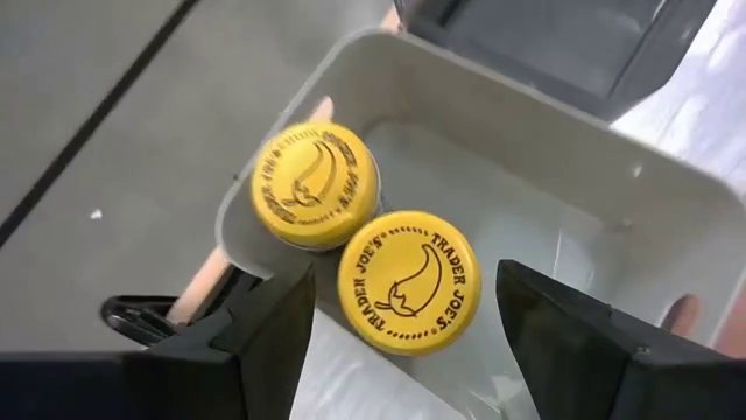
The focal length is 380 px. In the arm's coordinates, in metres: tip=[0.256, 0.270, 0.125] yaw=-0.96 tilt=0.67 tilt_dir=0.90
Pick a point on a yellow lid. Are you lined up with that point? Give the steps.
Yellow lid: at (410, 280)
Going straight down, the gripper lands at: (416, 284)
Gap right in the picture ≈ -0.002 m
Gap up in the picture ≈ 0.001 m
Picture right, in the arm's axes = (cos(yaw), sin(yaw)) = (cos(-0.96), sin(-0.96)) = (0.574, -0.819)
Picture up, in the arm's axes = (-sin(yaw), cos(yaw)) = (0.819, 0.574)
Move = gap right * picture right + gap up * picture up = -0.002 * (0.574, -0.819) + 0.001 * (0.819, 0.574) = (0.000, 0.002) m
Goal = tip + move = (0.256, 0.270) + (0.000, 0.002) = (0.256, 0.272) m
Length of the move = sqrt(0.000^2 + 0.002^2) = 0.002 m
Lined up (within 0.02 m)? 0.002 < 0.02, so yes
